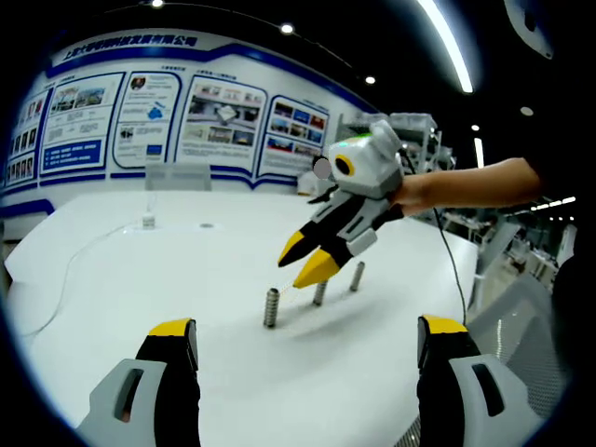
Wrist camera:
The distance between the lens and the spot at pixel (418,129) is 1.90 m.
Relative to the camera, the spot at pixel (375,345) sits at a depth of 0.22 m.
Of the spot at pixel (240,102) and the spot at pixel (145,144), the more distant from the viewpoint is the spot at pixel (240,102).
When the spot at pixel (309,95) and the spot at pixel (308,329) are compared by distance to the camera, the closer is the spot at pixel (308,329).
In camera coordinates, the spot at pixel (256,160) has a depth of 2.27 m.
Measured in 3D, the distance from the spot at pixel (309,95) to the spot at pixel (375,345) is 2.91 m.
